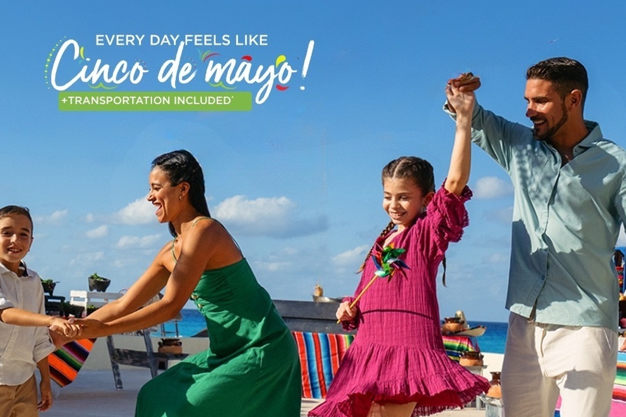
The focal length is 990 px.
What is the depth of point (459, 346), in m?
7.910
